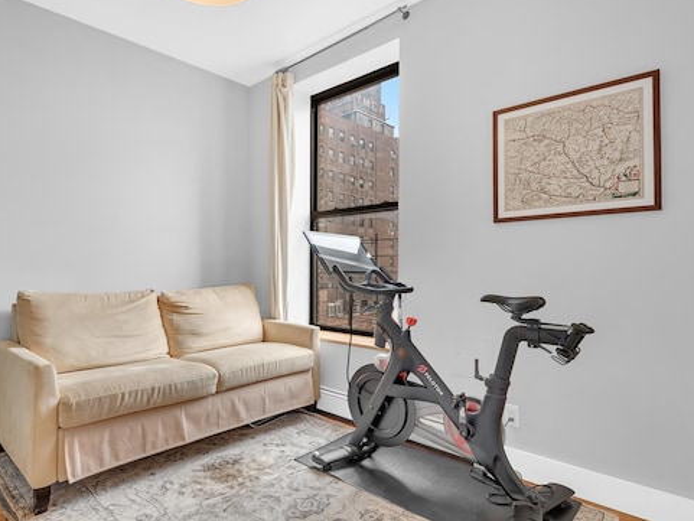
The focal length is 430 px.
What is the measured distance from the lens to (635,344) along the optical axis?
1.94 meters

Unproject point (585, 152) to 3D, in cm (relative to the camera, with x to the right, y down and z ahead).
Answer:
(109, -50, 206)

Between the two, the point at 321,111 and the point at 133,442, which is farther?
the point at 321,111

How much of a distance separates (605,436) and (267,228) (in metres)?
2.61

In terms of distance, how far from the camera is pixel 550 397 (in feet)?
7.00

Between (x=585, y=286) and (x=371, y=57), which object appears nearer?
(x=585, y=286)

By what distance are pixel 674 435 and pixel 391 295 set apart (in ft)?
4.17

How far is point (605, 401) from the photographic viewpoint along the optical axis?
199 centimetres

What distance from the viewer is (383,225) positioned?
316 centimetres

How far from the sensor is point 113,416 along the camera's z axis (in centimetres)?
194

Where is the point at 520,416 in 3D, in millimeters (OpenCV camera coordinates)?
(860, 781, 2216)

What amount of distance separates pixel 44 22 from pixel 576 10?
117 inches

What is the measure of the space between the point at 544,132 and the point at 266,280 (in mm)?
2295

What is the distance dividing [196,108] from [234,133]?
378 mm

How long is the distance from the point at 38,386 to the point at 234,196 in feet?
7.17

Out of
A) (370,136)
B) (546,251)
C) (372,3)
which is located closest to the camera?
(546,251)

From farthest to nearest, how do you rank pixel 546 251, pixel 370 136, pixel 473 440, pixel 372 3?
pixel 370 136, pixel 372 3, pixel 546 251, pixel 473 440

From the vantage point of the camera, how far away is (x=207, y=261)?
340cm

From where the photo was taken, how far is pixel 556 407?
2118mm

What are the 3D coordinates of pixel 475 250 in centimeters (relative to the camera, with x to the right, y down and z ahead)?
(69, -5, 239)

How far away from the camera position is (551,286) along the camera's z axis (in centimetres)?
214

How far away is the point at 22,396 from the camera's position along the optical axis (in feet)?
5.99

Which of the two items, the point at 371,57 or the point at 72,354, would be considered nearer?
the point at 72,354
